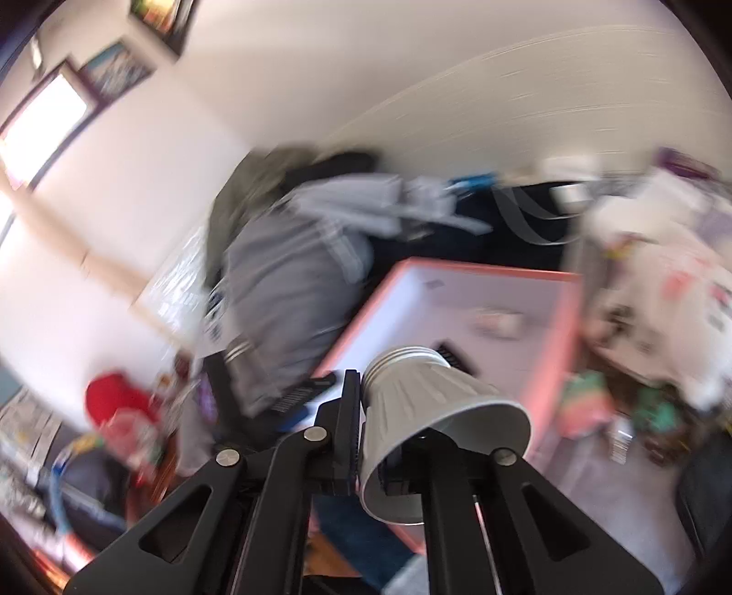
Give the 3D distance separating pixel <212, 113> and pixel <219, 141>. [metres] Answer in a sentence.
I'd say 0.162 meters.

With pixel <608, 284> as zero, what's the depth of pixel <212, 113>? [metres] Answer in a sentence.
Depth difference is 0.663 meters.

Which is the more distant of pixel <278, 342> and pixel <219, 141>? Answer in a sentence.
Pixel <219, 141>, it's more distant.

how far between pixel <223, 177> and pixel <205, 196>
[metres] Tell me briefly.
Somewhere around 0.119 meters.

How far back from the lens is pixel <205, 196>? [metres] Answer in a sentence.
It's 1.051 meters away.

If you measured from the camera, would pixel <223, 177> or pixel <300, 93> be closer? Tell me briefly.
Pixel <300, 93>, it seems.

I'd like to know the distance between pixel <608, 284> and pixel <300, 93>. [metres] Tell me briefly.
Close to 0.959 meters.

